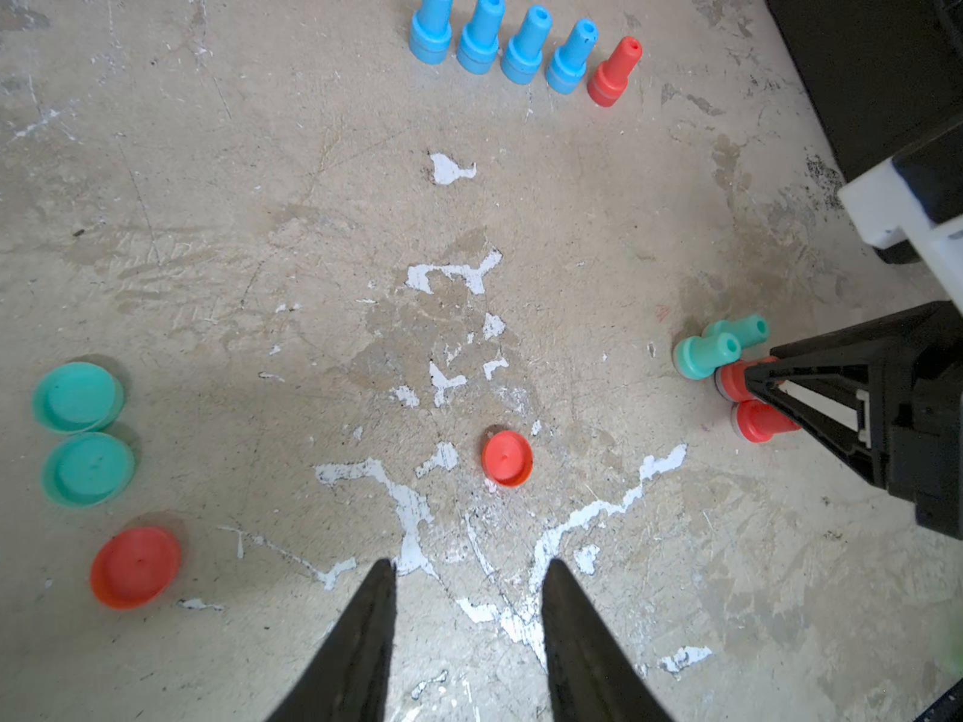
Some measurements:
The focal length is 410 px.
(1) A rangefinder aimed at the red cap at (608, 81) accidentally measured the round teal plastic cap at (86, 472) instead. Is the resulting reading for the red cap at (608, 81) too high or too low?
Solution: too low
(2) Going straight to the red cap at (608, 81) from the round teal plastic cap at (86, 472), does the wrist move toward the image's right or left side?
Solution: right
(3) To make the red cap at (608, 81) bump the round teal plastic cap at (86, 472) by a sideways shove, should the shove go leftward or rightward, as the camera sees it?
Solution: leftward
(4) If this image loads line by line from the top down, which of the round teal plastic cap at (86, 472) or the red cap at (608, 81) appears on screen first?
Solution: the red cap
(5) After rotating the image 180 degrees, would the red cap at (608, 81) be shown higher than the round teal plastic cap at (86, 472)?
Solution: no
